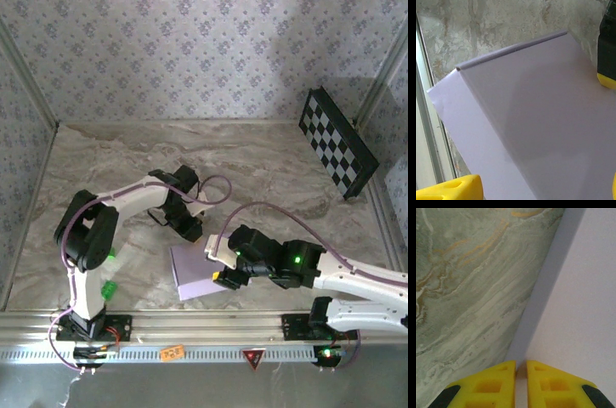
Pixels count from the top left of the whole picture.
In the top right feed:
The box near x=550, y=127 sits 9 cm from the gripper's fingertips.
